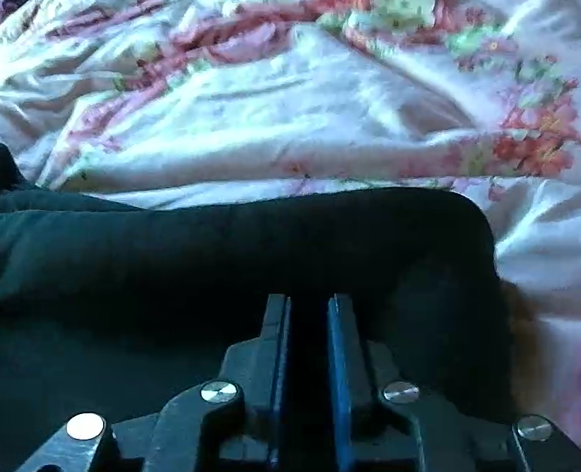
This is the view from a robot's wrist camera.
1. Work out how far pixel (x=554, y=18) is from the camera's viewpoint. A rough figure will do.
About 21 centimetres.
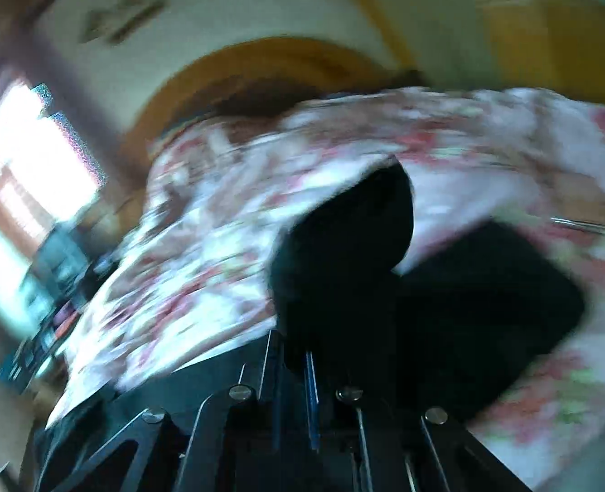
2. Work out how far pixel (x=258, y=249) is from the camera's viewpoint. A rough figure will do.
About 47 centimetres.
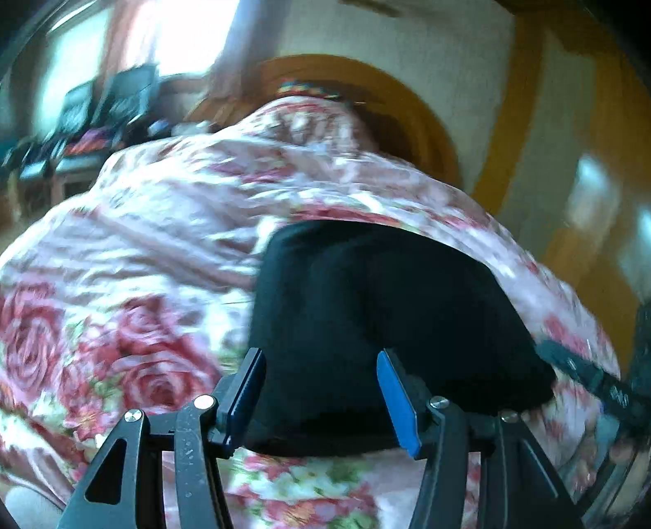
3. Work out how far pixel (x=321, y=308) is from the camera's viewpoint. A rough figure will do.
About 19 centimetres.
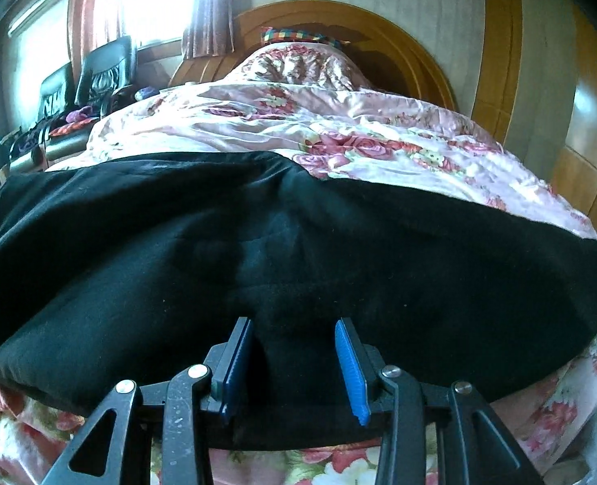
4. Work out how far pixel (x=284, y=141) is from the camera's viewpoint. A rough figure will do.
About 34 centimetres.
